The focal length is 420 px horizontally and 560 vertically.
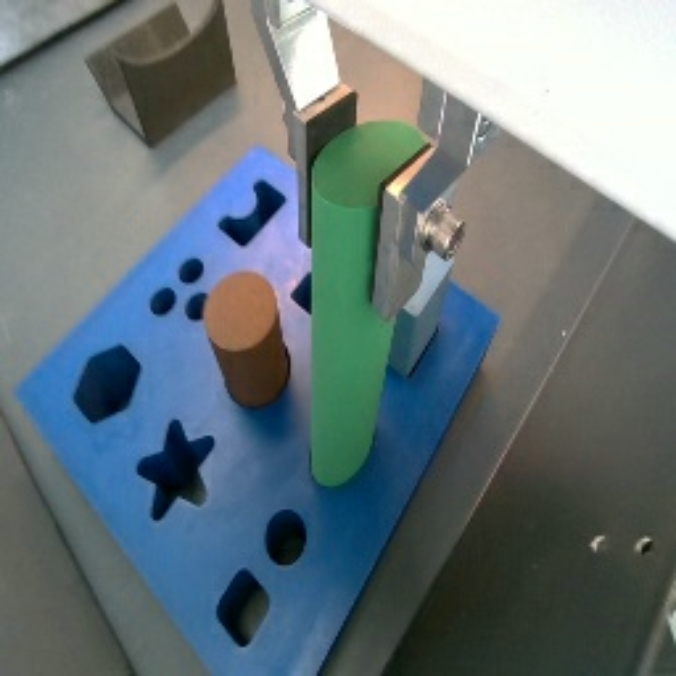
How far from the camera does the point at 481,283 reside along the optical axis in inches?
13.90

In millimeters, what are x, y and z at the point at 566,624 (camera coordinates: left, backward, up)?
(-86, -149, -77)

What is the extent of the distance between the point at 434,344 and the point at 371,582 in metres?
0.121

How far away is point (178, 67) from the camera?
1.376ft

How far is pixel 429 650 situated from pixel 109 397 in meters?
0.245

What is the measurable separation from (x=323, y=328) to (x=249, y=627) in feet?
0.542

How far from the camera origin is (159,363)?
0.271 meters

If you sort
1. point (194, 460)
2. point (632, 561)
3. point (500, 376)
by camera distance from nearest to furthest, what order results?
point (632, 561)
point (194, 460)
point (500, 376)

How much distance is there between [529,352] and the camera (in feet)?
1.065

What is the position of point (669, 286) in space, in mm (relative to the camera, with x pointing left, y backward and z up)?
(-201, -242, 24)

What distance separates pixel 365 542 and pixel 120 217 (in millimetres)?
329

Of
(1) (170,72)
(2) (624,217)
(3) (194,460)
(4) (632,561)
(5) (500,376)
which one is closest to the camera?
(4) (632,561)

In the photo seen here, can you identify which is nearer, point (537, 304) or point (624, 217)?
point (537, 304)

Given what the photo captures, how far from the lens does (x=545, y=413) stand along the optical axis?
0.280 metres

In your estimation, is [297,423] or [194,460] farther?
[194,460]

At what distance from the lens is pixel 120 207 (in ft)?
1.321

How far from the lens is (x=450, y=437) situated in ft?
0.976

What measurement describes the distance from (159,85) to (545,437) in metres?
0.419

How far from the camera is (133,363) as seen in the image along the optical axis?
290mm

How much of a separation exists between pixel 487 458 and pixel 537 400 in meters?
0.054

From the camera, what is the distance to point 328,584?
0.703 ft

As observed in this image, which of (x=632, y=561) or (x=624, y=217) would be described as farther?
(x=624, y=217)

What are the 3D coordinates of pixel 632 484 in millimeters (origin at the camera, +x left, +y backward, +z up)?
(-123, -166, -44)
